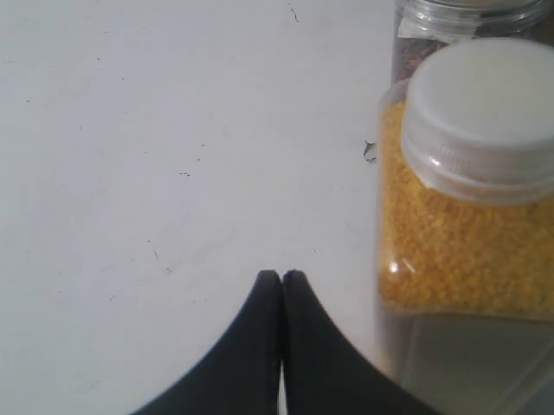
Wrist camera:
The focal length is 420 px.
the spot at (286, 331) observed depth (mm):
89
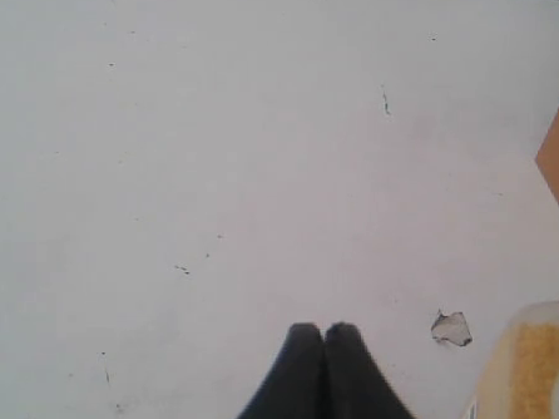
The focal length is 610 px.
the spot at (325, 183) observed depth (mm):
393
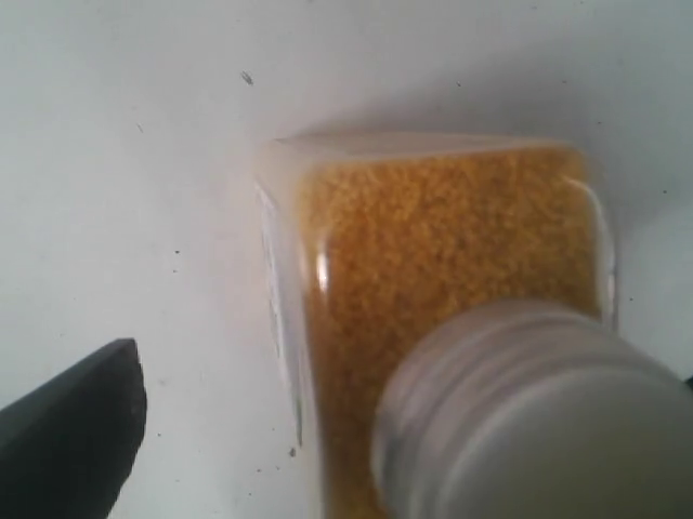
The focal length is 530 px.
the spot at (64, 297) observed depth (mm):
199
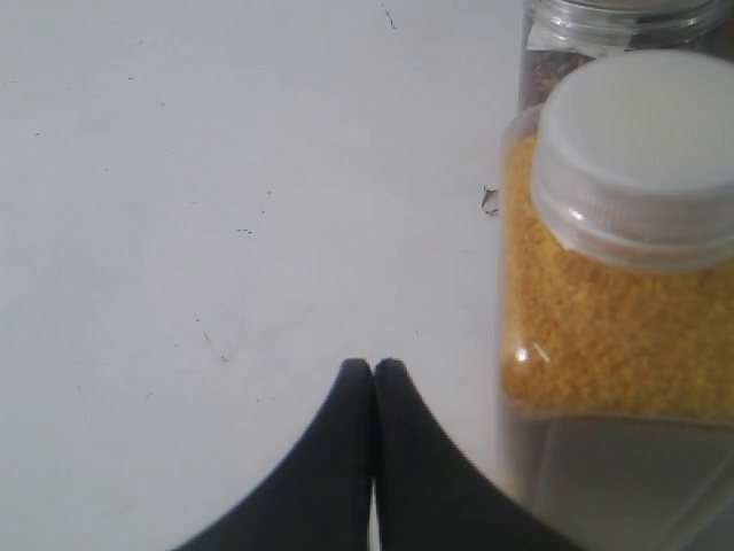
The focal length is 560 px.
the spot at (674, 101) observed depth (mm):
97
